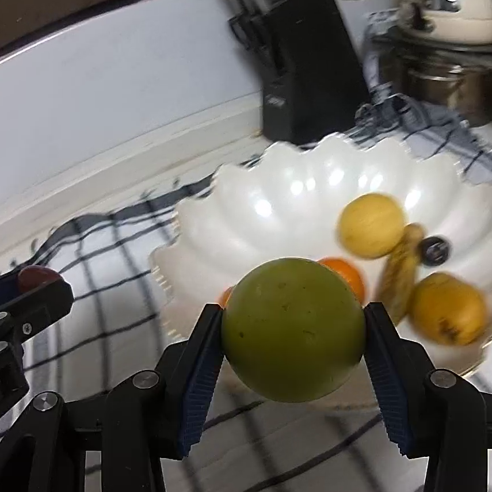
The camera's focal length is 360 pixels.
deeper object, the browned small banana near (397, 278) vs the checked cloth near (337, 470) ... the browned small banana
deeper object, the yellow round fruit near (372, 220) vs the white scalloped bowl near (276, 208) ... the white scalloped bowl
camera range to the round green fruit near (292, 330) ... 9 centimetres
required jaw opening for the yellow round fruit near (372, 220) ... 5 centimetres
